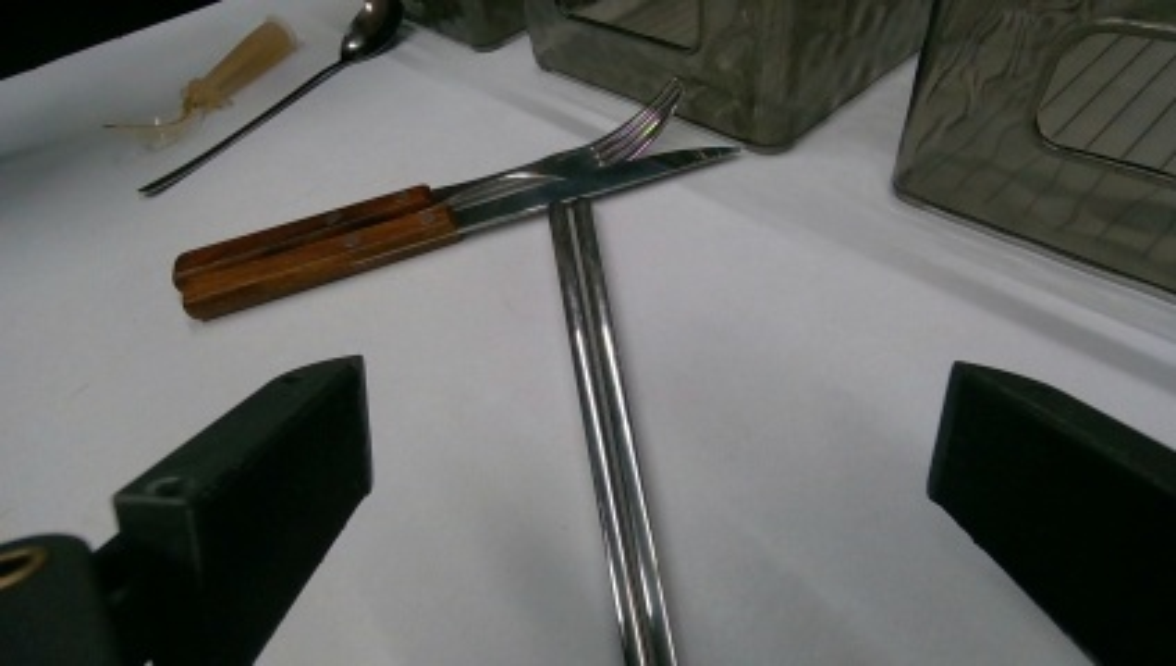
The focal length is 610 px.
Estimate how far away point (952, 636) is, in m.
0.11
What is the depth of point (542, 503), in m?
0.14
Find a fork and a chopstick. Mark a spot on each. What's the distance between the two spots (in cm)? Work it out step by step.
Fork: at (622, 145), depth ≈ 23.5 cm
Chopstick: at (630, 553), depth ≈ 13.2 cm
Offset across the image ≈ 12.1 cm
Depth offset = 23.5 − 13.2 = 10.3 cm
Total distance = √(offset across the image² + depth offset²) = √(12.1² + 10.3²) = 15.9 cm
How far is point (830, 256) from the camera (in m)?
0.18
